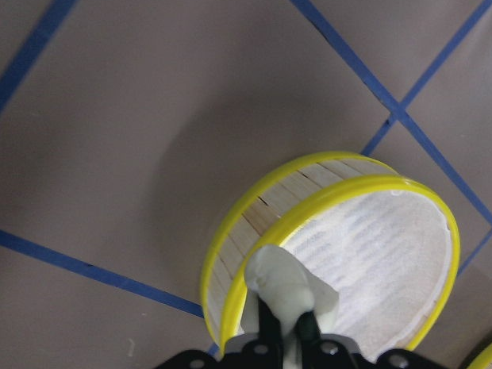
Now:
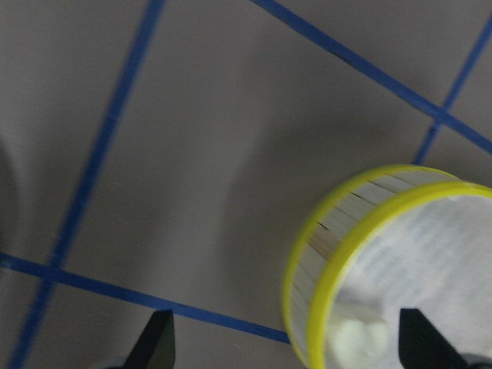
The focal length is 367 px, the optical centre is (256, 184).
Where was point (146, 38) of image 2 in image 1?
out of view
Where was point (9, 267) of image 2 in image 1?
out of view
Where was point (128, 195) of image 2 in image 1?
out of view
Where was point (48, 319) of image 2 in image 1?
out of view
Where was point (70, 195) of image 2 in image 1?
out of view
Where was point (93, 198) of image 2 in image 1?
out of view
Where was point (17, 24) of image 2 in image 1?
out of view
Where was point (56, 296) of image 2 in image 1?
out of view
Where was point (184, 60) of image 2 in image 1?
out of view
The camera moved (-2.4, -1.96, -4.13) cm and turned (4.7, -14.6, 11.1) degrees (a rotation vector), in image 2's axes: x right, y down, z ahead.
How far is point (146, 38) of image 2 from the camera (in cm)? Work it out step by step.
In image 1: out of view, so can't triangulate
Depth by eye ≈ 24.8 cm
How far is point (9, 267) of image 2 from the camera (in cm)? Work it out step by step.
In image 1: out of view, so can't triangulate
Depth by eye ≈ 25.8 cm
